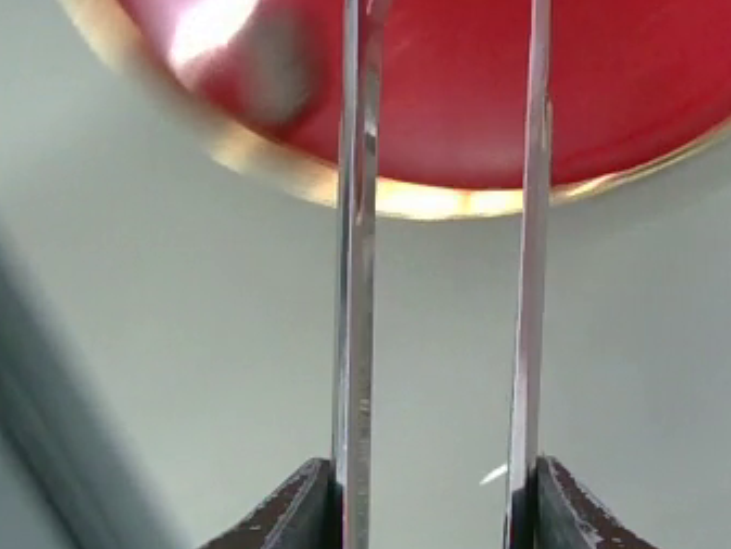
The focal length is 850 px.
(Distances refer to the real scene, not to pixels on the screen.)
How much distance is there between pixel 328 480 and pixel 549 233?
0.18 meters

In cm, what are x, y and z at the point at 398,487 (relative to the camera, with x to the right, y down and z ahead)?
(1.2, 7.6, 29.8)

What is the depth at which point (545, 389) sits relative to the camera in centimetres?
28.7

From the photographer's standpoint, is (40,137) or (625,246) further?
(40,137)

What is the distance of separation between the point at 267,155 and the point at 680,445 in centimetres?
17.3

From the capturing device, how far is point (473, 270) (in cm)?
29.2

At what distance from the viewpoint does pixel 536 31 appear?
283 millimetres

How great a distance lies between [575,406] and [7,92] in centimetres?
23.3

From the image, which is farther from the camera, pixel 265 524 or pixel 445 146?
pixel 445 146

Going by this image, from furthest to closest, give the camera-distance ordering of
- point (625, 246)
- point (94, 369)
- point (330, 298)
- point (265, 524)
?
1. point (94, 369)
2. point (330, 298)
3. point (625, 246)
4. point (265, 524)

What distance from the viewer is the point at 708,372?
276mm

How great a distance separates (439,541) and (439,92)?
0.15 meters

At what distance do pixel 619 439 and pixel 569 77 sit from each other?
123 millimetres

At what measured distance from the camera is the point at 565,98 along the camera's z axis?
0.28 meters

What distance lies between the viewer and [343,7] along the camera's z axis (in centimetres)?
29.6

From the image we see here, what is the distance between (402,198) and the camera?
0.28m

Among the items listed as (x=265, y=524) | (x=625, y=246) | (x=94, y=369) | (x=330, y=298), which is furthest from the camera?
(x=94, y=369)

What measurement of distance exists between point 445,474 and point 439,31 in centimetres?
15.1

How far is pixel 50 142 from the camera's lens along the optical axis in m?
0.33

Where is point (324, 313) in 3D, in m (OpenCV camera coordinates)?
(-0.014, 0.014, 0.303)

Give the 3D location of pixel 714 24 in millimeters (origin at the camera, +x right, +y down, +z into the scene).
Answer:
(112, -80, 272)

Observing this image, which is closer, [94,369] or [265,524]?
[265,524]

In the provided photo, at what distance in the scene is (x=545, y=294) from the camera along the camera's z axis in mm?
287
